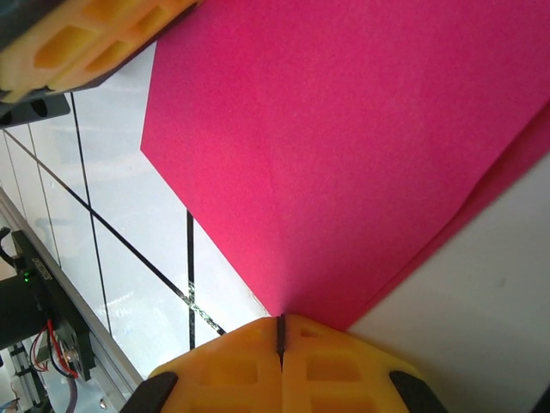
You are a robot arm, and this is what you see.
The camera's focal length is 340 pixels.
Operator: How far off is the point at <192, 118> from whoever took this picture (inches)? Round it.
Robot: Looks like 4in.
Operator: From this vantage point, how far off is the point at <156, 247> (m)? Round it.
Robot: Its depth is about 0.14m.
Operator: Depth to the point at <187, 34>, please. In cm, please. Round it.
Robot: Maybe 9cm.
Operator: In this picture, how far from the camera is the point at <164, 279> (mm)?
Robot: That's 146mm.
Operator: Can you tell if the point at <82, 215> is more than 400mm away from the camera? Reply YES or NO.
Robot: NO
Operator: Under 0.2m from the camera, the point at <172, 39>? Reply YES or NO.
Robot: YES
